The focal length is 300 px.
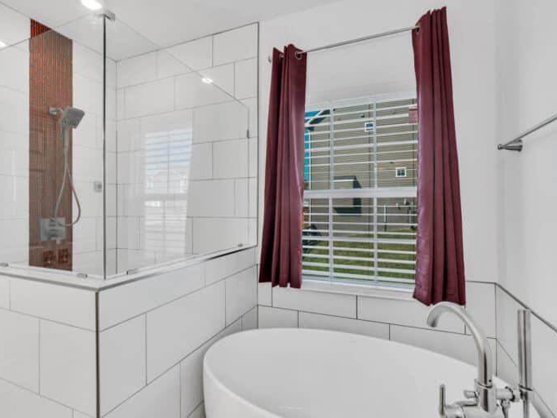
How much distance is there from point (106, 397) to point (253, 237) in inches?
49.1

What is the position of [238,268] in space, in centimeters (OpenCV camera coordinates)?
(-25, 37, 189)

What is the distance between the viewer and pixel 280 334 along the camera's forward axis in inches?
67.8

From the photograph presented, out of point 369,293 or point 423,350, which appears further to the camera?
point 369,293

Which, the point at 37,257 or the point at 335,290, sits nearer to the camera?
the point at 37,257

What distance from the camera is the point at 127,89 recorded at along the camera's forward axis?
1216 mm

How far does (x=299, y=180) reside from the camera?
6.10 feet

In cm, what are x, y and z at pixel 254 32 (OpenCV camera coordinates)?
(-17, -124, 210)

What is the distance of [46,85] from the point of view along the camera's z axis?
3.97 feet

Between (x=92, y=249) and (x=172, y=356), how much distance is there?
0.60m

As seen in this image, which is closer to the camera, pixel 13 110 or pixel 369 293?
pixel 13 110

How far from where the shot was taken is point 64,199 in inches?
45.9

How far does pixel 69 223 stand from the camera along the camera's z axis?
3.84ft

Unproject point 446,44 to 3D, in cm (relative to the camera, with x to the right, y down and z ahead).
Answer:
(87, -85, 154)

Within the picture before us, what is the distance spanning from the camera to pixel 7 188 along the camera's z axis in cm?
131

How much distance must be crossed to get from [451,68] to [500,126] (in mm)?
406

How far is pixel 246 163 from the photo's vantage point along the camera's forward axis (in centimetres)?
211

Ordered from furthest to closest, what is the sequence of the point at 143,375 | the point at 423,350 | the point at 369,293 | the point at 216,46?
the point at 216,46
the point at 369,293
the point at 423,350
the point at 143,375

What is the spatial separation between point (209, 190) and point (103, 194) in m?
0.79

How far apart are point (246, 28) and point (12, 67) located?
4.64 ft

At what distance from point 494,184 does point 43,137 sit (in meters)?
2.12

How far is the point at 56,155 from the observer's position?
117 cm

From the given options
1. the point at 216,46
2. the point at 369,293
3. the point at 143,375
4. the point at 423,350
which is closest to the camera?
the point at 143,375
